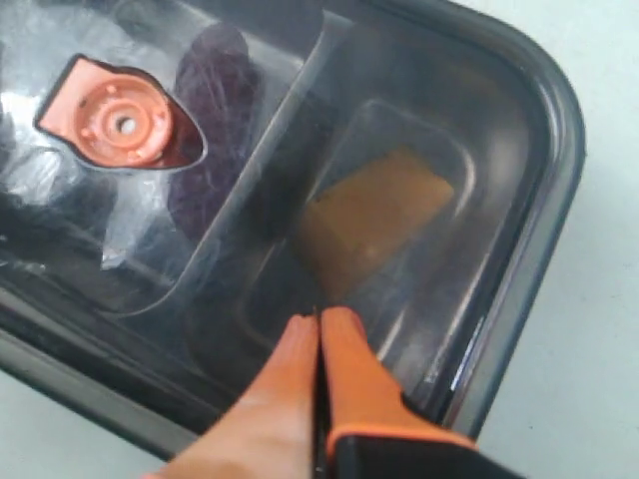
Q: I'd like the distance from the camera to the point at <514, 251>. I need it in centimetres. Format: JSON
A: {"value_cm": 13.7}
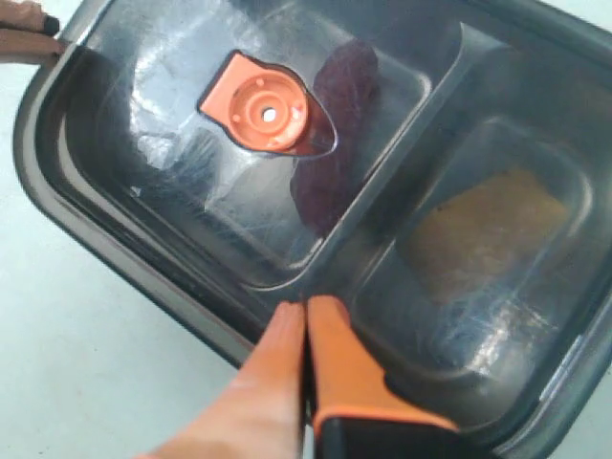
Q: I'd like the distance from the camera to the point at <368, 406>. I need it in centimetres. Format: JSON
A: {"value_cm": 7.2}
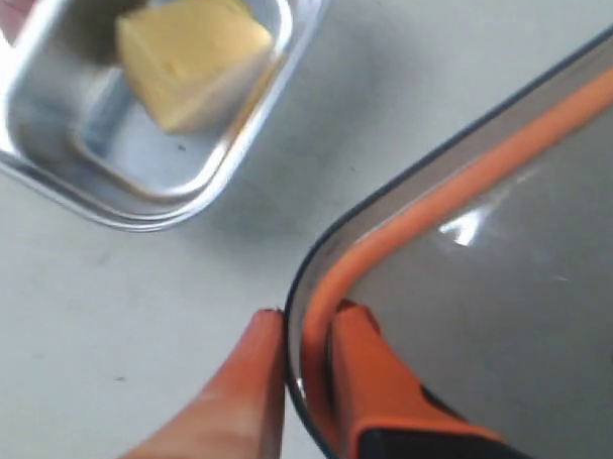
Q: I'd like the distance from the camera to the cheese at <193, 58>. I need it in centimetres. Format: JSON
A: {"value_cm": 20.3}
